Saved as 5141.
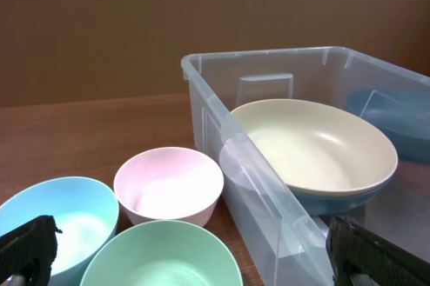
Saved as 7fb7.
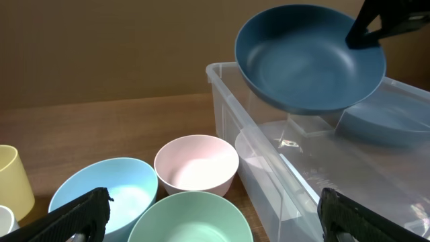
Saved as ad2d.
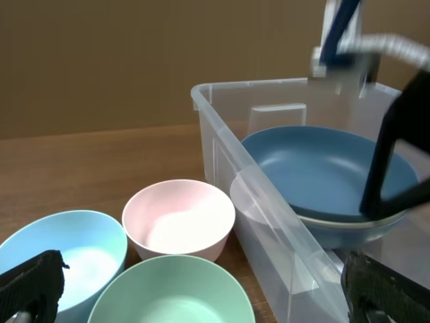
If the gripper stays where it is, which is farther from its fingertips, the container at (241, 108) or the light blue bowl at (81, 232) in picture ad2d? container
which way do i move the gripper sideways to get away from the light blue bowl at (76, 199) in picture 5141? right
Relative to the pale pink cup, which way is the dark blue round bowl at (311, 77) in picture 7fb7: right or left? right
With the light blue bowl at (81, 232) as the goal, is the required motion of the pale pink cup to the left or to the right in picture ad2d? left
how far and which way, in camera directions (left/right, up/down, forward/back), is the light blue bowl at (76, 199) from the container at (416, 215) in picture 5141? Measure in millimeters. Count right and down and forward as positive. -389, -21, -10
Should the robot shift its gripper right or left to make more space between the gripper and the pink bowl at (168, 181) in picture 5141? right
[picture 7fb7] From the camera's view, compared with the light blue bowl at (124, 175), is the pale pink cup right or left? right
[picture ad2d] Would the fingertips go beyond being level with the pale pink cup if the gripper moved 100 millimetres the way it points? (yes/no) no
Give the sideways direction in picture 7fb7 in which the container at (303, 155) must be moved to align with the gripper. left
